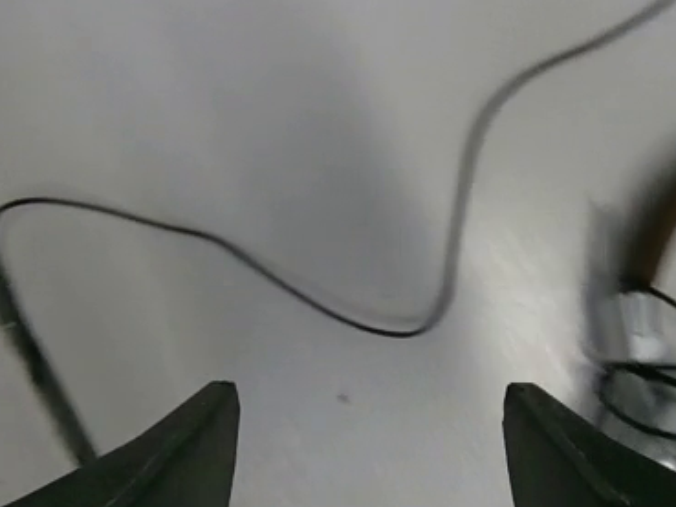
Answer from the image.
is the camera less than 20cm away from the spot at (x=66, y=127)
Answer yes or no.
No.
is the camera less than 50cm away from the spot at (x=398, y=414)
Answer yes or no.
Yes.
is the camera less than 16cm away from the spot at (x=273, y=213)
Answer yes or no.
No.
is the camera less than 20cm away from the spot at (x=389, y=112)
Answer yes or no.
No.
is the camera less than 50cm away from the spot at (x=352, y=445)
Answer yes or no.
Yes.
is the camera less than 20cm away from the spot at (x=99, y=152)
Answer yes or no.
No.
